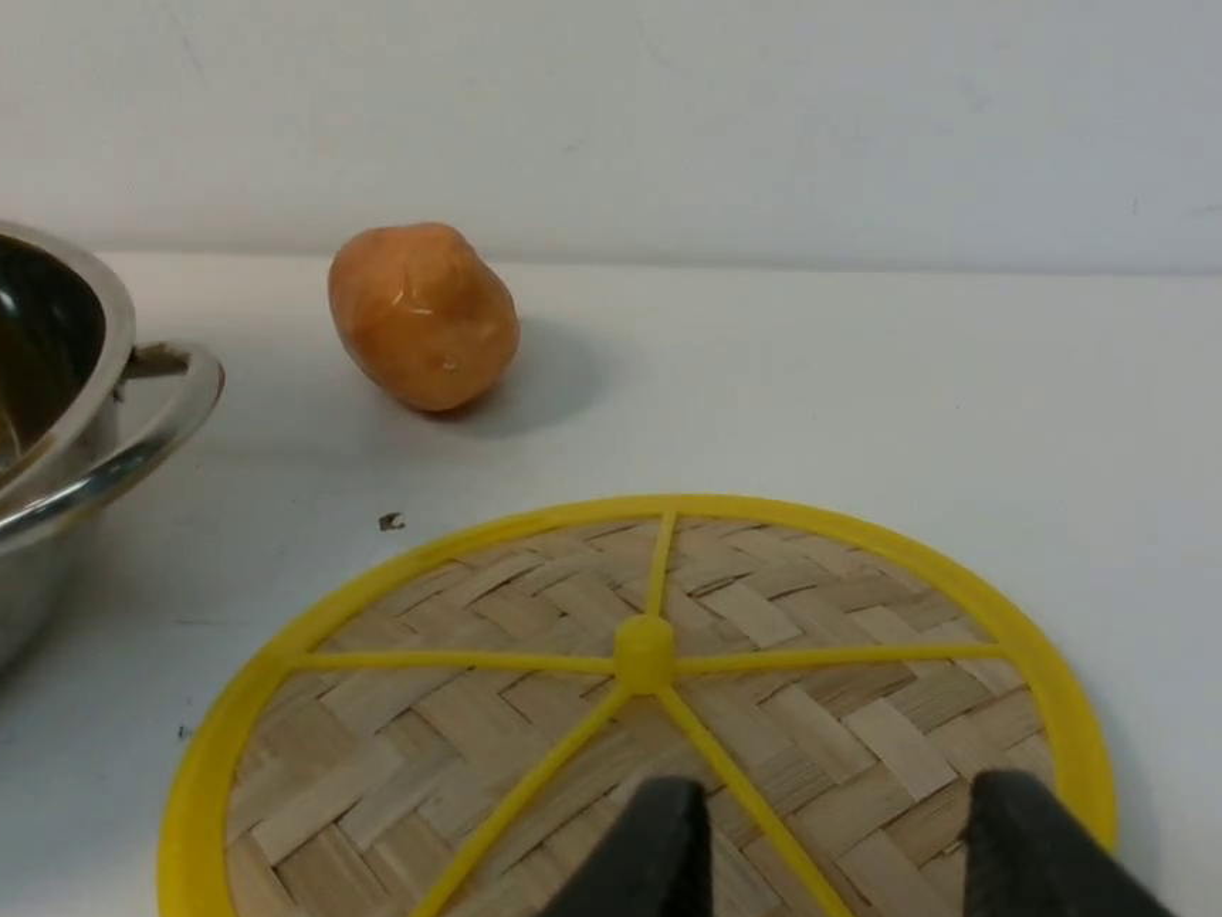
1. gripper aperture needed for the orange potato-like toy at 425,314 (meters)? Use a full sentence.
In reality, the orange potato-like toy at 425,314 is 0.072 m wide.
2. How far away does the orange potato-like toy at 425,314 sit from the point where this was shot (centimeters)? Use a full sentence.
The z-distance from the camera to the orange potato-like toy at 425,314 is 43.2 cm.
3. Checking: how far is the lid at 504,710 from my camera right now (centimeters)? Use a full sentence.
The z-distance from the camera to the lid at 504,710 is 31.4 cm.
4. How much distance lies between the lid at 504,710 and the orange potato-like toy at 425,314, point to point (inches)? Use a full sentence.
The segment joining the lid at 504,710 and the orange potato-like toy at 425,314 has a length of 6.9 in.
